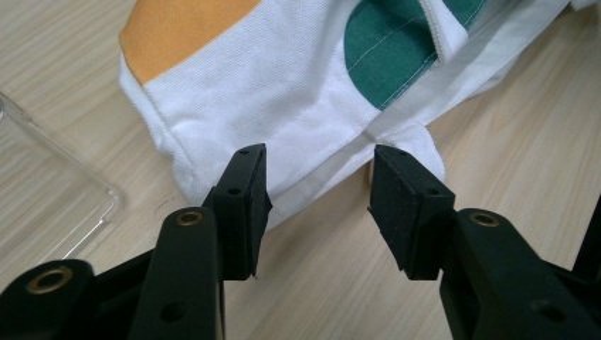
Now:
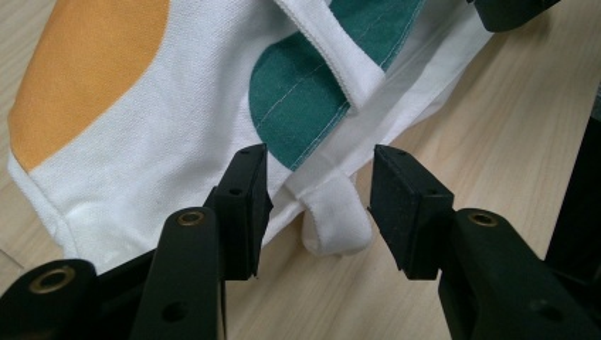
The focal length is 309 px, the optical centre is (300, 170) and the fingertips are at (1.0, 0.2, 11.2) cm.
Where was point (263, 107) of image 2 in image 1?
[356, 52]
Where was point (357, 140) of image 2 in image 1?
[428, 98]
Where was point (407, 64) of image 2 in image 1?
[469, 41]
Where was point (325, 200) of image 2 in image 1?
[405, 141]
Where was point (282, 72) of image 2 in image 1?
[374, 24]
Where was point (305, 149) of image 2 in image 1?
[393, 92]
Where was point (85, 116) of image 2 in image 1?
[198, 40]
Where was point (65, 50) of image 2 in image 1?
out of view
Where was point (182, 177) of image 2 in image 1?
[282, 104]
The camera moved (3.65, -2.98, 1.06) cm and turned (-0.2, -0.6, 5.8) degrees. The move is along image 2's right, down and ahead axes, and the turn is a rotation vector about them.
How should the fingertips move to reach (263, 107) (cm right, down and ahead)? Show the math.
Same point in image 1: (356, 52)
Lens distortion: small
Corrected for the turn = (356, 52) rotated by (0.2, 0.6, -5.8) degrees = (347, 45)
Disparity in x = 347 - 263 = 84 px
Pixels from centre = 347 - 300 = 47 px
Depth = (focal length * move right - pixels from centre * move ahead) / disparity = (309 * 3.65 - 47 * 1.06) / 84 = (1127.85 - 49.82) / 84 = 1078.03 / 84 = 12.8 cm
Right of the camera = (x - centre x) * depth / focal length = (263 - 300) * 12.8 / 309 = -1.5 cm
Down from the camera = (y - centre y) * depth / focal length = (107 - 170) * 12.8 / 309 = -2.6 cm
Offset = (right, down, depth) - fingertips = (-1.5, -2.6, 12.8) - (1.0, 0.2, 11.2) = (-2.5, -2.8, 1.6) cm
Is that point where the fingertips would close? no
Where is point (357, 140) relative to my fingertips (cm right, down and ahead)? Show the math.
Same point in image 1: (428, 98)
Lens distortion: small
Corrected for the turn = (428, 98) rotated by (0.2, 0.6, -5.8) degrees = (424, 84)
Disparity in x = 424 - 357 = 67 px
Pixels from centre = 424 - 300 = 124 px
Depth = (focal length * move right - pixels from centre * move ahead) / disparity = (309 * 3.65 - 124 * 1.06) / 67 = (1127.85 - 131.44) / 67 = 996.41 / 67 = 14.9 cm
Right of the camera = (x - centre x) * depth / focal length = (357 - 300) * 14.9 / 309 = 2.7 cm
Down from the camera = (y - centre y) * depth / focal length = (140 - 170) * 14.9 / 309 = -1.4 cm
Offset = (right, down, depth) - fingertips = (2.7, -1.4, 14.9) - (1.0, 0.2, 11.2) = (1.7, -1.6, 3.7) cm
Is that point where the fingertips would close? no
